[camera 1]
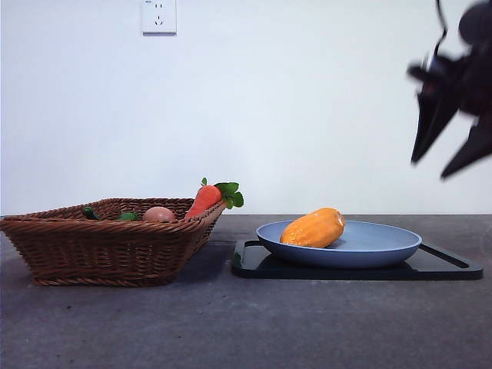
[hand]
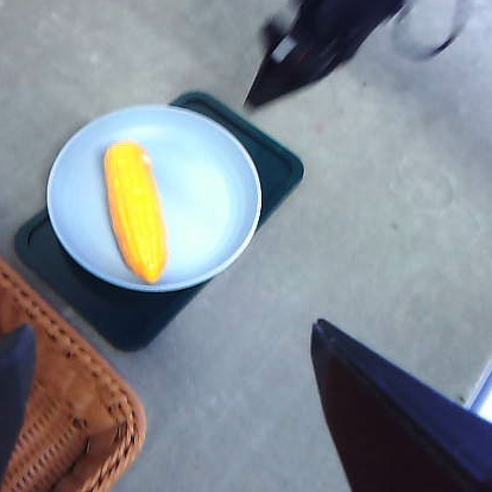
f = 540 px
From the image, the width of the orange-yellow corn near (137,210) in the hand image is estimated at 48 mm.
